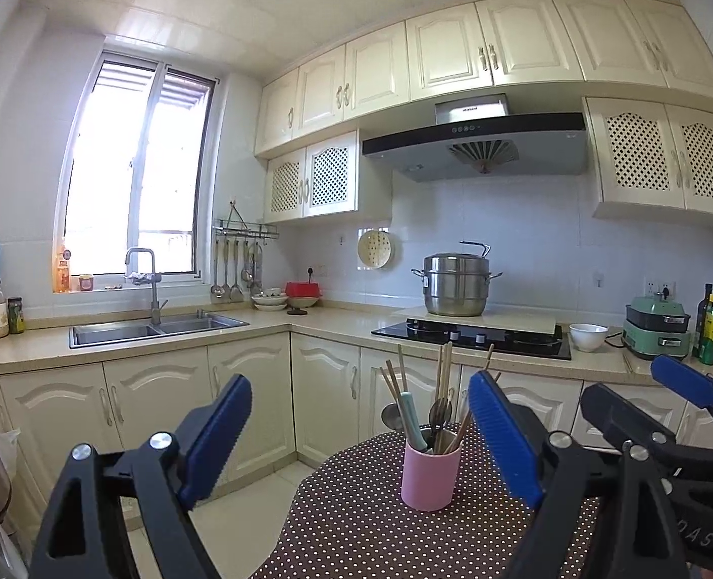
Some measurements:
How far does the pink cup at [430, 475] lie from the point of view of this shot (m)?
0.343 meters from the camera.
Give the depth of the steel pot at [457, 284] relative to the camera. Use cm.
110.4 centimeters.
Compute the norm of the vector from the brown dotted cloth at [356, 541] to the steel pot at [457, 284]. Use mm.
Close to 953 millimeters.
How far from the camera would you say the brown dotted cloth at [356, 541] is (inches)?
The camera is 11.5 inches from the brown dotted cloth at [356, 541].
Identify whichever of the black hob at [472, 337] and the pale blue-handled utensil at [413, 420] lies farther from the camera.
The black hob, it's more distant.
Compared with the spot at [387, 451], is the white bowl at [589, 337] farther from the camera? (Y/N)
Y
